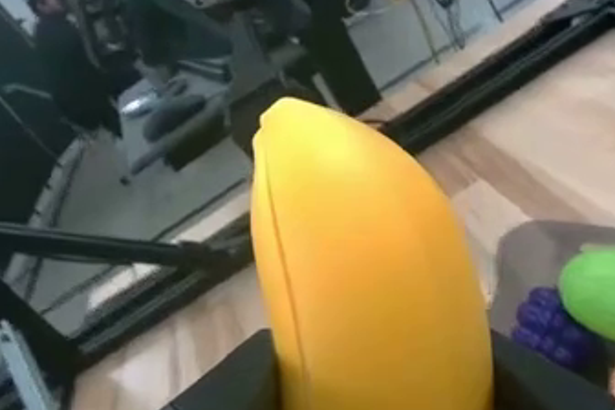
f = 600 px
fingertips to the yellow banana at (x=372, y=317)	3 millimetres to the left; 17 millimetres up; 22 millimetres back.
